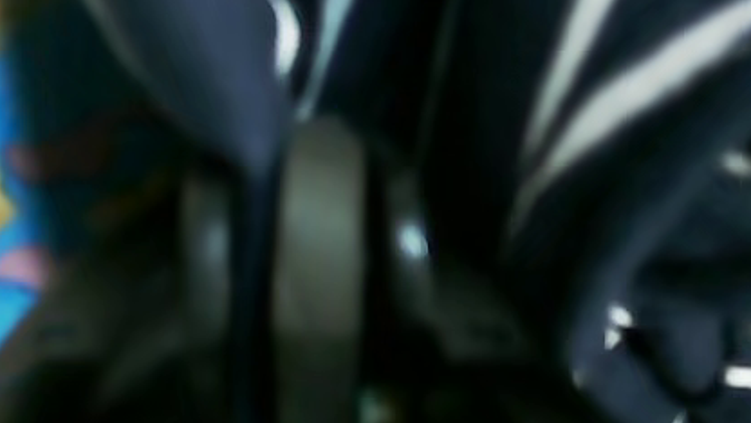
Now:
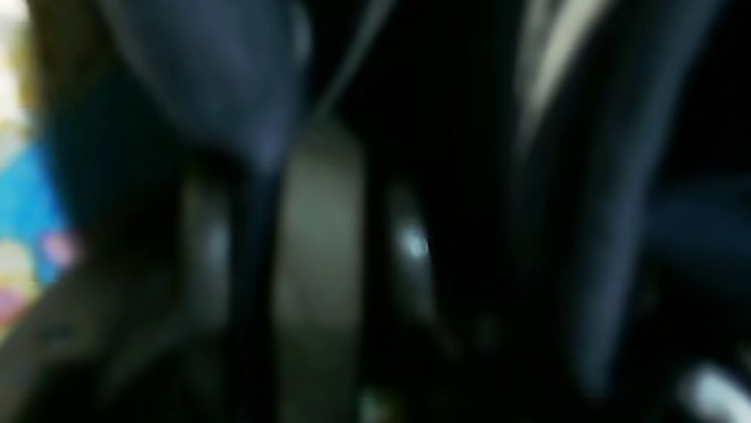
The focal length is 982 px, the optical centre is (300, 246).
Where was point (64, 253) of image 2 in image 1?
[27, 166]
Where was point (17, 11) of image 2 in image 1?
out of view
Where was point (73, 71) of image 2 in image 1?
out of view
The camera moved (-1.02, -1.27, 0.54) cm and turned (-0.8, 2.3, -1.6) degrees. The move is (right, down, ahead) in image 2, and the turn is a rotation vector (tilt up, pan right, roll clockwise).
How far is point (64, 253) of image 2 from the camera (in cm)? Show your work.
Same point in image 1: (27, 166)
Lens distortion: small
With the camera's turn undone = (27, 166) rotated by (0.8, -2.3, 1.6) degrees = (-14, 143)
Shift in y = 143 - 253 = -110 px
Pixels from centre = 143 - 246 = -103 px
Depth = (focal length × move down - pixels from centre × move ahead) / shift = (982 × (-1.27) - (-103) × 0.54) / (-110) = (-1247.14 - (-55.62)) / (-110) = -1191.52 / (-110) = 10.8 cm
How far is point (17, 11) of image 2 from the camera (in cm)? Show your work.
Same point in image 1: out of view, so can't triangulate
Depth ≈ 9.5 cm
